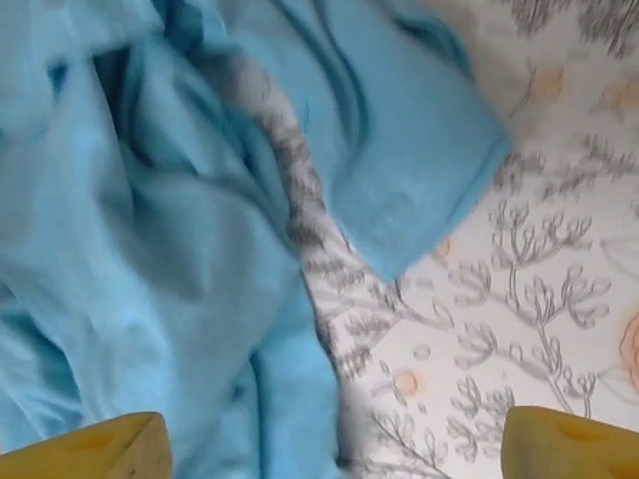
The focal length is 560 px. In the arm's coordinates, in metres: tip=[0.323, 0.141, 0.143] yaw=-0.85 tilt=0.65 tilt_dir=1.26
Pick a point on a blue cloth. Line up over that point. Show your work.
Blue cloth: at (117, 194)
Going straight down, the gripper lands at: (456, 347)
Offset right in the image ≈ -0.107 m
Offset up in the image ≈ 0.059 m
Image right, in the arm's axes = (cos(yaw), sin(yaw)) = (cos(-0.85), sin(-0.85)) = (0.660, -0.751)
Image up, in the arm's axes = (-sin(yaw), cos(yaw)) = (0.751, 0.660)
Move = offset right × image right + offset up × image up = -0.107 × (0.660, -0.751) + 0.059 × (0.751, 0.660) = (-0.026, 0.119) m
Target = tip + move = (0.323, 0.141) + (-0.026, 0.119) = (0.297, 0.260) m
Length of the move = √((-0.026)² + 0.119²) = 0.122 m
Already lined up (within 0.02 m)? 0.122 ≥ 0.02, so no
